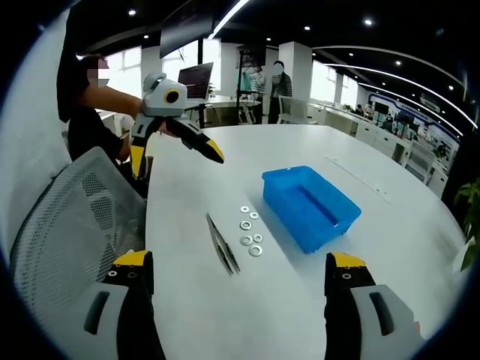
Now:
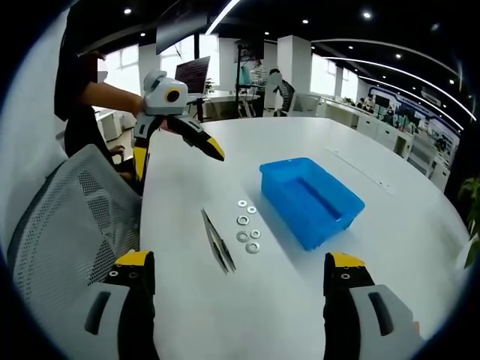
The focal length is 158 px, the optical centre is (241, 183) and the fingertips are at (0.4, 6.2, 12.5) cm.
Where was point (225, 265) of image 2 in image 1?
[230, 267]
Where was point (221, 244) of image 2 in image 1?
[225, 247]
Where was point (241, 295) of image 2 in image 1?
[245, 296]
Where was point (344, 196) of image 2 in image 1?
[342, 203]
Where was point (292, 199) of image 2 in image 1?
[293, 205]
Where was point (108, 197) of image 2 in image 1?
[111, 198]
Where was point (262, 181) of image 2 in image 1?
[264, 188]
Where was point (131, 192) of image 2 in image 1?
[134, 193]
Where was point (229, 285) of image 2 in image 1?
[231, 287]
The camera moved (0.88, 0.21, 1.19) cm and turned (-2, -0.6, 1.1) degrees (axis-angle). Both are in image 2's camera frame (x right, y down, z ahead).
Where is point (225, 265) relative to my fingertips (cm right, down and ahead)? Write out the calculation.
Match in image 1: (230, 267)
Lens distortion: small
Corrected for the turn = (230, 267) rotated by (2, 0.6, -1.1) degrees = (233, 260)
Parallax in x = 233 - 225 = 8 px, too small to triangulate
Depth by eye: about 18.2 cm
Right of the camera: about -2.0 cm
Down from the camera: about 10.4 cm
From the fingertips = (right, down, depth) - fingertips = (-2.0, 10.4, 18.2) - (0.4, 6.2, 12.5) = (-2.4, 4.2, 5.7) cm
Would the fingertips close on that exact spot? no
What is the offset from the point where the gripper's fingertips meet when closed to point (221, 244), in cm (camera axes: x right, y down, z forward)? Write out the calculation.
Match in image 1: (225, 247)
Lens distortion: small
Corrected for the turn = (225, 247) rotated by (2, 0.6, -1.1) degrees = (228, 241)
Parallax in x = 228 - 221 = 7 px, too small to triangulate
Depth by eye: about 20.8 cm
Right of the camera: about -2.8 cm
Down from the camera: about 8.5 cm
From the fingertips = (right, down, depth) - fingertips = (-2.8, 8.5, 20.8) - (0.4, 6.2, 12.5) = (-3.2, 2.3, 8.3) cm
Would the fingertips close on that exact spot? no
